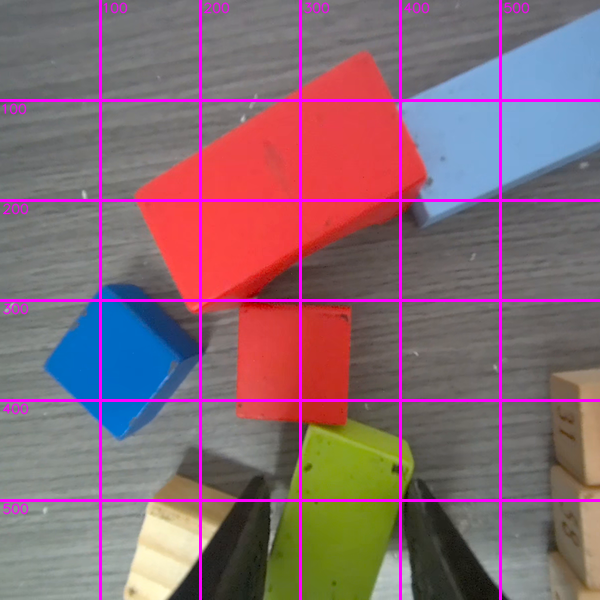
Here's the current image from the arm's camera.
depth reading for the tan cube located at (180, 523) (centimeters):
9.5
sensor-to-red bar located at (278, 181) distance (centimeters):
7.4
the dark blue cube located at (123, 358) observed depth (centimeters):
9.4
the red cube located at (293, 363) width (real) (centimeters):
3.0
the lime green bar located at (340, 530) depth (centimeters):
8.8
